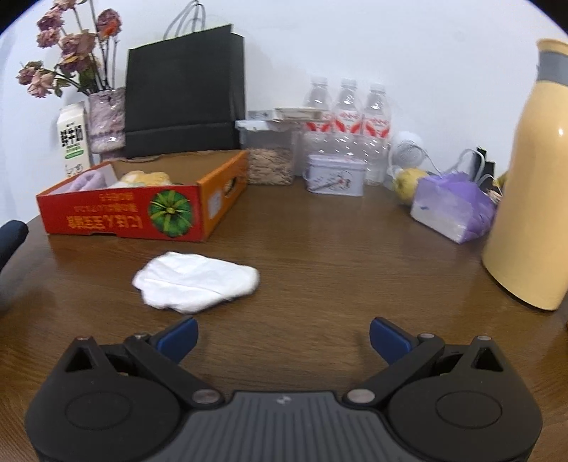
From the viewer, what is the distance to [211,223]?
0.312m

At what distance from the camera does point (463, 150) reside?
50.0cm

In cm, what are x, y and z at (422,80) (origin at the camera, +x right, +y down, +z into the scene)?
(30.8, -39.3, 43.3)

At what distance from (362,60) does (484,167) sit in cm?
36.1

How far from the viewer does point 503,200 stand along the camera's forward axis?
231mm

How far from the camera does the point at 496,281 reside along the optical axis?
23.9cm

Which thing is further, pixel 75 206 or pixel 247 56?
pixel 247 56

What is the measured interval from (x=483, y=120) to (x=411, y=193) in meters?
0.366

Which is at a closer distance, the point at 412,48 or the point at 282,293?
the point at 282,293

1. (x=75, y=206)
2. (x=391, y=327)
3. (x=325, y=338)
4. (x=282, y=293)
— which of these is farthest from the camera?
(x=75, y=206)

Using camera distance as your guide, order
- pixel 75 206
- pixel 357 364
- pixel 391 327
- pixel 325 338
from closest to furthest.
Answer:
pixel 391 327
pixel 357 364
pixel 325 338
pixel 75 206

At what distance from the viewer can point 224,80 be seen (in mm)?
386

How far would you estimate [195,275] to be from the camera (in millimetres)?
217

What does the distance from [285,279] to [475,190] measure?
1.094 feet

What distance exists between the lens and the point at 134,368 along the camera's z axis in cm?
7.5

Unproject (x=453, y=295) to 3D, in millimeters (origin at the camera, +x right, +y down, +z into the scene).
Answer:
(168, 39, 222)

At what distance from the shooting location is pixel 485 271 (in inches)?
10.14

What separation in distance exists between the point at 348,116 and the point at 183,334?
50.2 cm

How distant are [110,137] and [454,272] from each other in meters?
0.674

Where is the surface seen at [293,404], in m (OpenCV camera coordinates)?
(0.002, 0.034, 0.053)

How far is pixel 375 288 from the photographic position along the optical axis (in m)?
0.233

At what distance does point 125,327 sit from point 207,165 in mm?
366

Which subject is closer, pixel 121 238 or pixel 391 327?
pixel 391 327
